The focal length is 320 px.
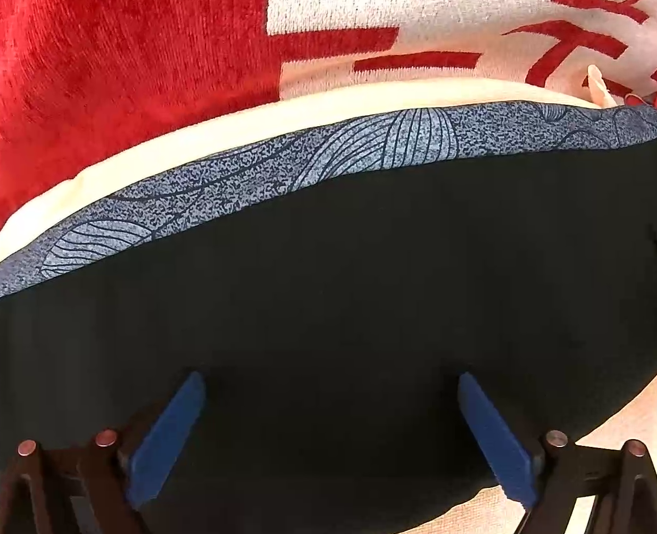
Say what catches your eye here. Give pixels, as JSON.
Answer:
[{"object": "black pants", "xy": [353, 299]}, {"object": "blue patterned band", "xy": [328, 157]}, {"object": "cream cloth", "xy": [172, 154]}]

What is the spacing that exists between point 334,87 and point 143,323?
17.0 centimetres

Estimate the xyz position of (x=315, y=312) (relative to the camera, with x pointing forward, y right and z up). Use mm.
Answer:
(139, -6, -20)

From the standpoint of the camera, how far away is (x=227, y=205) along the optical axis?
0.511 feet

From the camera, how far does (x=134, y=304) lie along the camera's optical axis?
14.7 cm

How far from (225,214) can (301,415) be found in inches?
4.11

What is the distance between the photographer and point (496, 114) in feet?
0.501

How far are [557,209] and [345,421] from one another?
6.26 inches

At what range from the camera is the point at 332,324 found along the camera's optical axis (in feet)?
0.455

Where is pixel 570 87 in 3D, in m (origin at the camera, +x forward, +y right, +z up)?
(0.171, 0.192, 0.145)

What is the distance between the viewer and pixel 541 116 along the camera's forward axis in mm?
152

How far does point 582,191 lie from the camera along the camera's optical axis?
147mm

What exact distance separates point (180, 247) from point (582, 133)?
0.858 ft

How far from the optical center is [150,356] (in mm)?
139

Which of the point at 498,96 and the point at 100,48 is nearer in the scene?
the point at 100,48

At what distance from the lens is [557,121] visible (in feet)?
0.497

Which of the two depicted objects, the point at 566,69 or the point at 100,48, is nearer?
the point at 100,48
